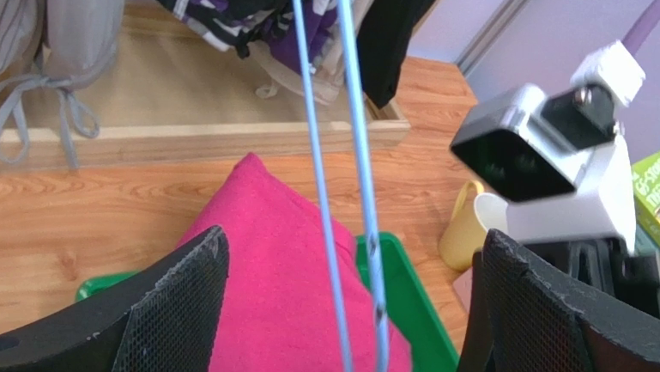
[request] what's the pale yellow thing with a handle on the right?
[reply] It's a mug.
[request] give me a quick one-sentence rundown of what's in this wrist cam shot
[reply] A gripper's dark fingers are over a bright pink cloth in a green container on a wooden surface, with a mug, another robot arm and a wooden tray of fabric items nearby.
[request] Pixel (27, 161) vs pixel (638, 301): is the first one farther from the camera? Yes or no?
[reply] yes
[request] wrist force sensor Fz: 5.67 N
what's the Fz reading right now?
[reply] 5.67 N
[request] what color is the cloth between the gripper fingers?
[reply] bright pink
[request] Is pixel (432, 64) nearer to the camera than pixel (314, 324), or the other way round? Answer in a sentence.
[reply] Looking at pixel (314, 324) and pixel (432, 64), the camera sits closer to pixel (314, 324).
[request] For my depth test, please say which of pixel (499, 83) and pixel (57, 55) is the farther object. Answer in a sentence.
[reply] Of pixel (499, 83) and pixel (57, 55), the one with the larger depth is pixel (499, 83).
